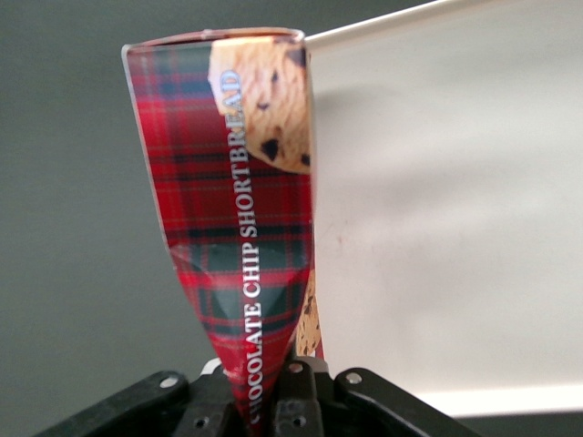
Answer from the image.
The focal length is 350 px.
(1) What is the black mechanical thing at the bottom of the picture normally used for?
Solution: It is a gripper, used for grasping and holding objects.
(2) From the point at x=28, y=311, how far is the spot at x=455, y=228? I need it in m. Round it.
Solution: 0.37 meters
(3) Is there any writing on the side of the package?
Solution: Yes, in white letters.
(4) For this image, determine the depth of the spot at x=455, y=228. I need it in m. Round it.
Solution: 0.24 meters
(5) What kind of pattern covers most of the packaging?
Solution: It has a tartan plaid pattern, mostly red with dark lines.
